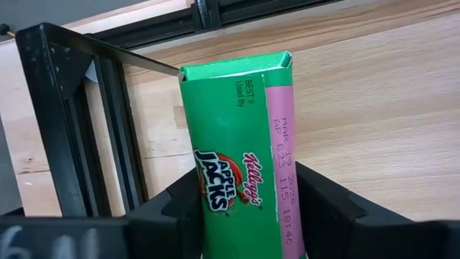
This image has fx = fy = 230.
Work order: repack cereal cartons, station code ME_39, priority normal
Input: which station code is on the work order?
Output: The station code is ME_39.
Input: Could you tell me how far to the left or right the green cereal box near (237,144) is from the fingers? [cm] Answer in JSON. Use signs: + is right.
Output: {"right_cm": -0.8}
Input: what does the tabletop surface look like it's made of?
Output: It looks like it's made of wood.
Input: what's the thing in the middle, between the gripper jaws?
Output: a small Apple Jacks cereal box
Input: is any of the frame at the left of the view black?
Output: yes, it's black
